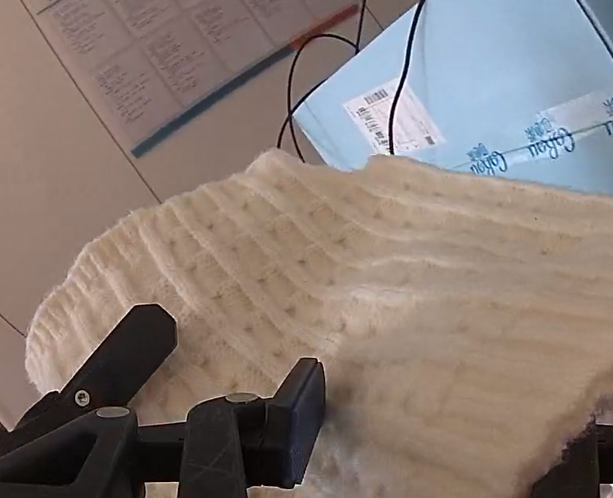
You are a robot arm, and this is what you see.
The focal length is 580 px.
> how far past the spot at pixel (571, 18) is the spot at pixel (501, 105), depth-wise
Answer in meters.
0.11 meters.
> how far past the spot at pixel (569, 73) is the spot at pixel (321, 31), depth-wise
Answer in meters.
1.92 meters.
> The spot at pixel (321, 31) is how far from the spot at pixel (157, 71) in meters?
0.69 meters.
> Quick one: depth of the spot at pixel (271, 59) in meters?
2.17 meters.
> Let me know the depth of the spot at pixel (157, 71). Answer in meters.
2.01 meters.
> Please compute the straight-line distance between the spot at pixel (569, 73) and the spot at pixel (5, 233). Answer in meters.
1.86 meters.
